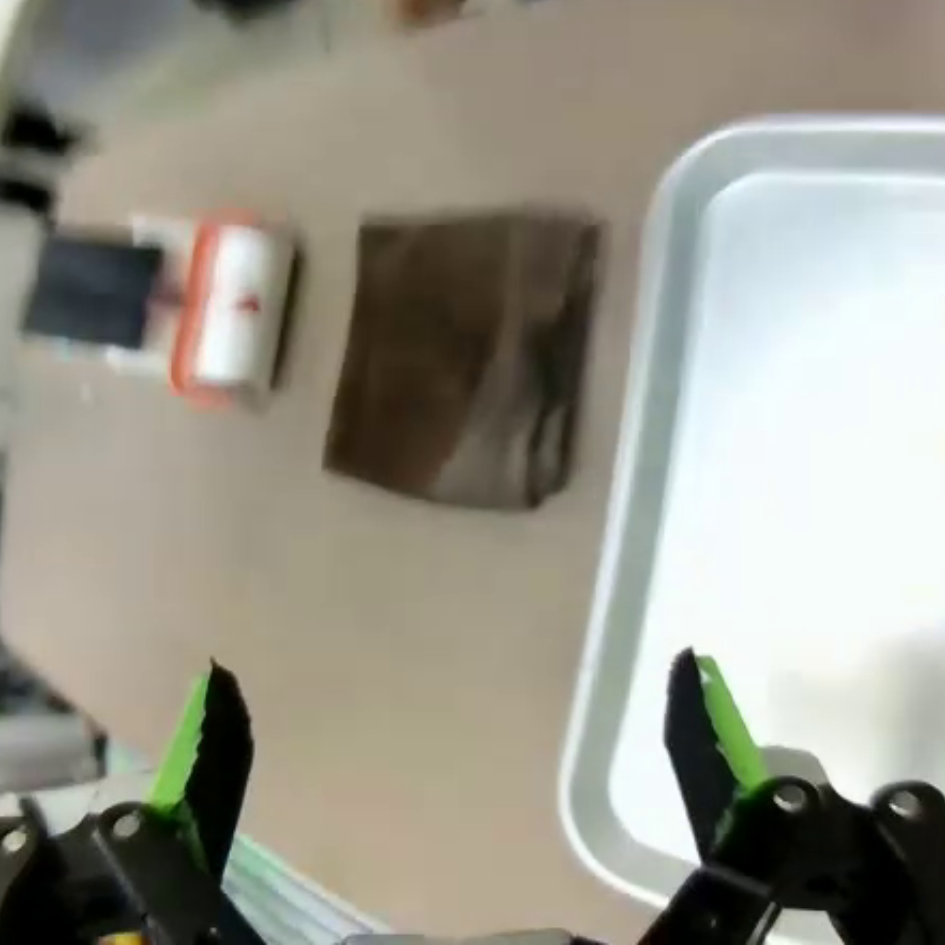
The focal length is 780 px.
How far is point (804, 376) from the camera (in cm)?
31.5
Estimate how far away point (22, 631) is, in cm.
77.9
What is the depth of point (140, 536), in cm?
62.9
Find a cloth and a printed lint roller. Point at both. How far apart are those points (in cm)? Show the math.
Cloth: at (455, 403), depth ≈ 41.9 cm
Printed lint roller: at (226, 346), depth ≈ 49.7 cm
Gap across the image ≈ 15.2 cm
Depth gap = 49.7 − 41.9 = 7.8 cm
Distance = √(gap across the image² + depth gap²) = √(15.2² + 7.8²) = 17.1 cm
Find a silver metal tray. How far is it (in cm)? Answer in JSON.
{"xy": [864, 446], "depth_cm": 29.6}
